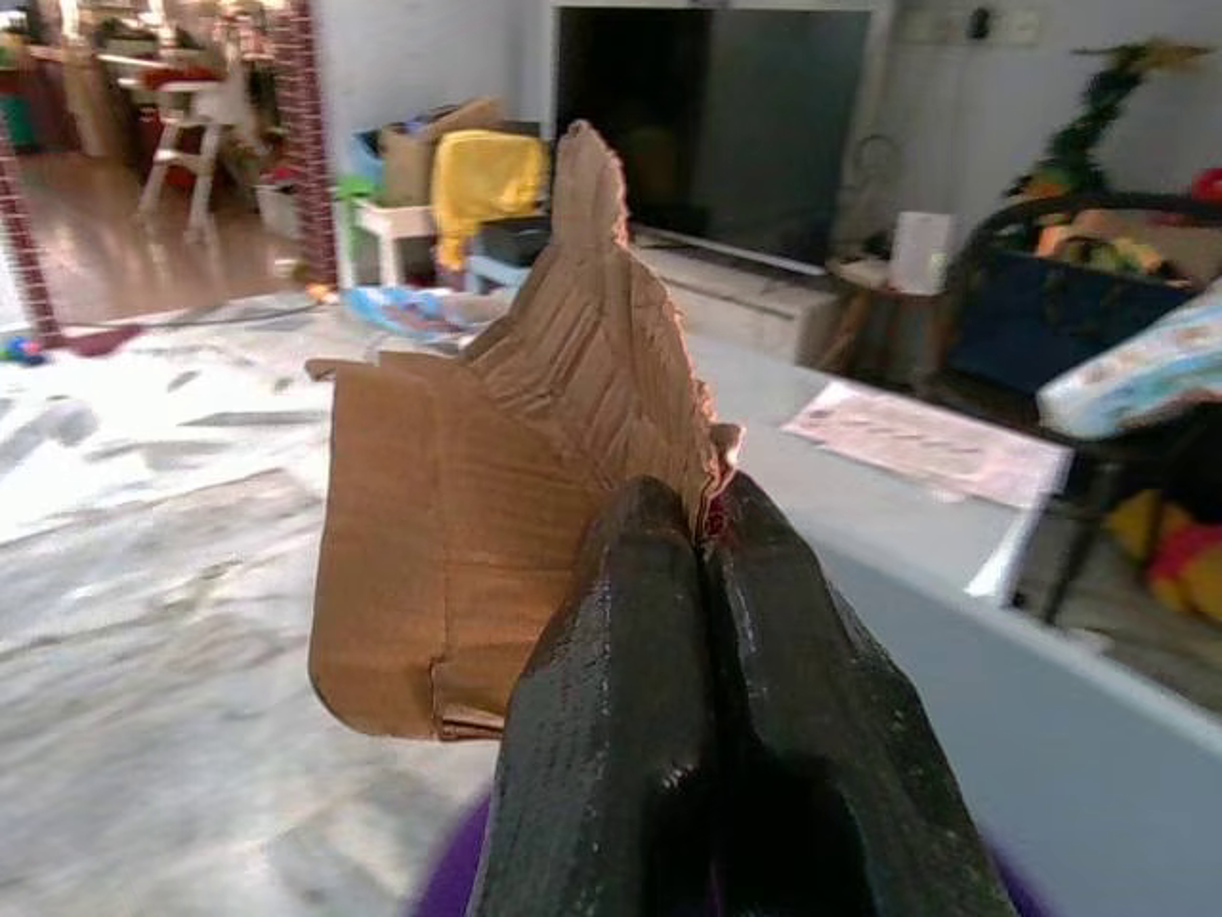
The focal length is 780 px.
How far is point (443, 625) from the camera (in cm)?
12.3
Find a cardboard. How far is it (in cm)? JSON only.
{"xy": [478, 459], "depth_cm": 15.0}
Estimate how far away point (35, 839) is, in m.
0.951
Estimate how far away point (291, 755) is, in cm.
107.1
